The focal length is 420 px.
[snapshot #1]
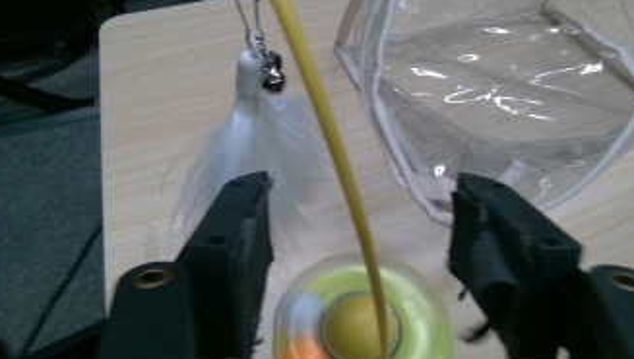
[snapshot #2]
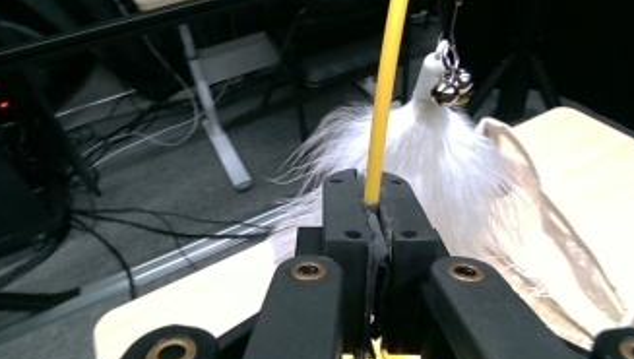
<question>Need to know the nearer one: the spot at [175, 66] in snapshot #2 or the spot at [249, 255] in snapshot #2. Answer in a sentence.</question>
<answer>Comparing the spot at [175, 66] in snapshot #2 and the spot at [249, 255] in snapshot #2, the smaller distance from the camera belongs to the spot at [249, 255] in snapshot #2.</answer>
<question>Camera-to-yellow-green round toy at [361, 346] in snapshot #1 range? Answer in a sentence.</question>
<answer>The estimated depth of the yellow-green round toy at [361, 346] in snapshot #1 from the camera is 7.4 inches.</answer>
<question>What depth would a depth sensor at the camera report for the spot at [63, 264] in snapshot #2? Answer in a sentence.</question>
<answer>In camera coordinates, the spot at [63, 264] in snapshot #2 has a depth of 57.1 inches.</answer>
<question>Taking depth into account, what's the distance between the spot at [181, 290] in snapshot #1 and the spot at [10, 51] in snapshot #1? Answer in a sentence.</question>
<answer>The estimated distance from the spot at [10, 51] in snapshot #1 to the spot at [181, 290] in snapshot #1 is 67.3 inches.</answer>
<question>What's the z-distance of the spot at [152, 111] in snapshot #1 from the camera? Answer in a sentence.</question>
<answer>The camera depth at the spot at [152, 111] in snapshot #1 is 14.6 inches.</answer>
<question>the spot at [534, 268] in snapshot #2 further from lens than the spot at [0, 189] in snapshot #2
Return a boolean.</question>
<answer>False</answer>
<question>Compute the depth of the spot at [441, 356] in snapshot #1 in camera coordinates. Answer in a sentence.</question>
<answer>From where the picture was taken, the spot at [441, 356] in snapshot #1 is about 7.3 inches away.</answer>
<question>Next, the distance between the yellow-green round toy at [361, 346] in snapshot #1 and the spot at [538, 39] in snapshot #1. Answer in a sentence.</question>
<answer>The straight-line distance between the yellow-green round toy at [361, 346] in snapshot #1 and the spot at [538, 39] in snapshot #1 is 15.1 inches.</answer>
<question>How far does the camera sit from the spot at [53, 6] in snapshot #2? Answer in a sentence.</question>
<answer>The depth of the spot at [53, 6] in snapshot #2 is 68.4 inches.</answer>
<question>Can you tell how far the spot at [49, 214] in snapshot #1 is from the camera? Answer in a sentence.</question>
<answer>The camera depth at the spot at [49, 214] in snapshot #1 is 42.1 inches.</answer>
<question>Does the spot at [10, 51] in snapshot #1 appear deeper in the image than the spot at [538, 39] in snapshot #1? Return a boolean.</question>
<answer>True</answer>
